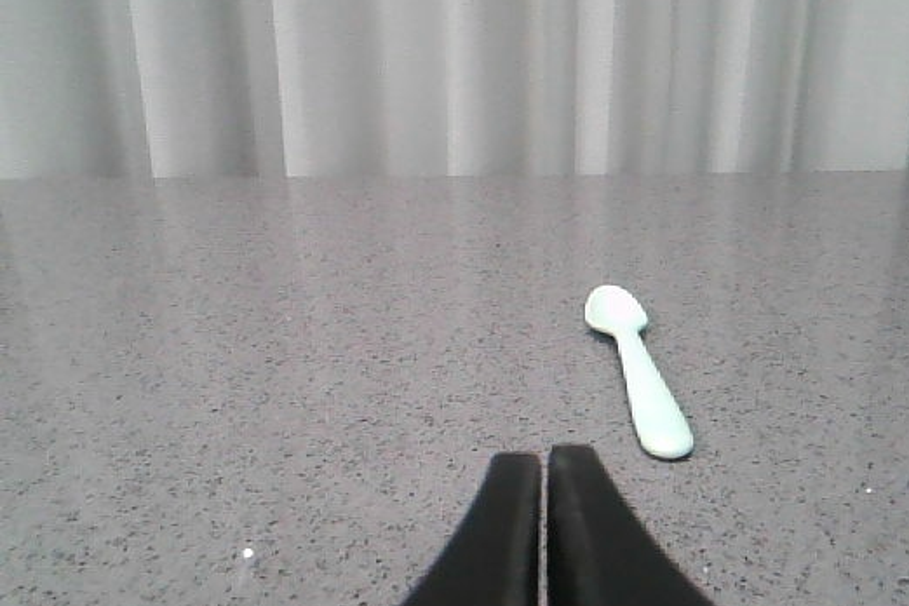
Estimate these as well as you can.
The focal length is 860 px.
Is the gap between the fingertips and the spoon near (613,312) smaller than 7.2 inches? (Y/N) N.
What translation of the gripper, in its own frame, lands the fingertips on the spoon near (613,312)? Right by 1.8 inches; down by 4.3 inches; forward by 12.7 inches.
